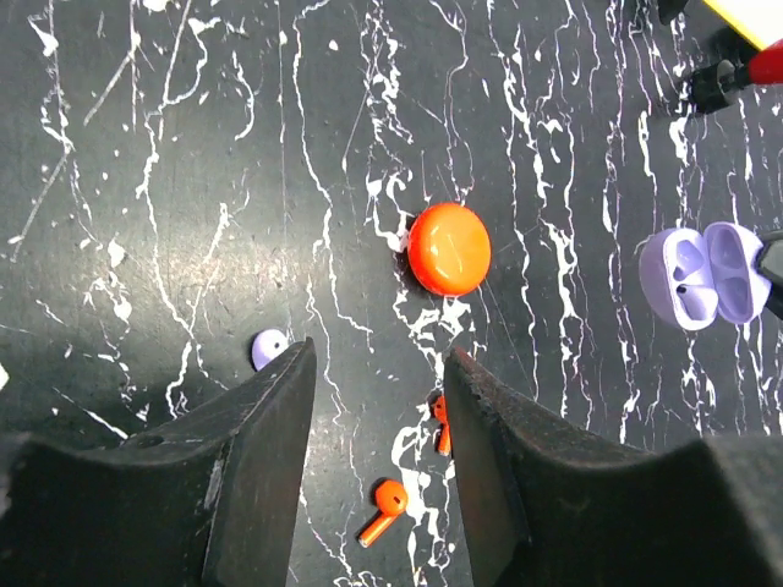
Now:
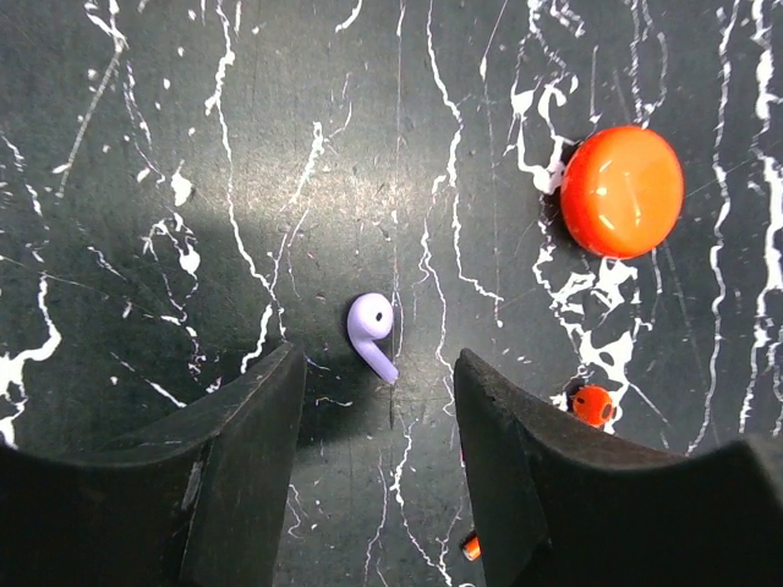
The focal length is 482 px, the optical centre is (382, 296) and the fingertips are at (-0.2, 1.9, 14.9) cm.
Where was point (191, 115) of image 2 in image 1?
[124, 199]
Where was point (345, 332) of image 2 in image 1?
[251, 361]
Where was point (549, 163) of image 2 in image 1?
[398, 230]
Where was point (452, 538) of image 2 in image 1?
[349, 531]
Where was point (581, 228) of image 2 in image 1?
[425, 275]
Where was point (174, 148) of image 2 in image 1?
[110, 223]
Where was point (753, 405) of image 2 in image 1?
[568, 404]
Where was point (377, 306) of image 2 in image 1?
[275, 339]
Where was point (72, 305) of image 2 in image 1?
[20, 348]
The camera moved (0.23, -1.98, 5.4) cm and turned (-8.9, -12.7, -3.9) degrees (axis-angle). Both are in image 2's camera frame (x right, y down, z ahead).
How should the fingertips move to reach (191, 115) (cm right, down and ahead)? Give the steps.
Match in image 1: (124, 199)
Lens distortion: small
Corrected for the turn = (124, 199) rotated by (8.9, 12.7, 3.9) degrees = (250, 117)
Shift in x = 250 - 191 = 59 px
Pixels from centre = 250 - 382 = -132 px
Depth = (focal length * move right - pixels from centre * move ahead) / shift = (482 * 0.23 - (-132) * 5.4) / 59 = (110.86 - (-712.8)) / 59 = 823.66 / 59 = 14.0 cm
Right of the camera = (x - centre x) * depth / focal length = (191 - 382) * 14.0 / 482 = -5.5 cm
Down from the camera = (y - centre y) * depth / focal length = (115 - 296) * 14.0 / 482 = -5.3 cm
Offset = (right, down, depth) - fingertips = (-5.5, -5.3, 14.0) - (-0.2, 1.9, 14.9) = (-5.3, -7.2, -0.9) cm
If I closed now, would that point be between the fingertips? no
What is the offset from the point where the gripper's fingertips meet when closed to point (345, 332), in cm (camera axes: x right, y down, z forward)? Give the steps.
Match in image 1: (251, 361)
Lens distortion: small
Corrected for the turn = (251, 361) rotated by (8.9, 12.7, 3.9) degrees = (360, 279)
Shift in y = 279 - 332 = -53 px
Pixels from centre = 279 - 296 = -17 px
Depth = (focal length * move down - pixels from centre * move ahead) / shift = (482 * (-1.98) - (-17) * 5.4) / (-53) = (-954.36 - (-91.8)) / (-53) = -862.56 / (-53) = 16.3 cm
Right of the camera = (x - centre x) * depth / focal length = (345 - 382) * 16.3 / 482 = -1.3 cm
Down from the camera = (y - centre y) * depth / focal length = (332 - 296) * 16.3 / 482 = 1.2 cm
Offset = (right, down, depth) - fingertips = (-1.3, 1.2, 16.3) - (-0.2, 1.9, 14.9) = (-1.1, -0.7, 1.4) cm
If I closed now, would that point be between the fingertips? maybe
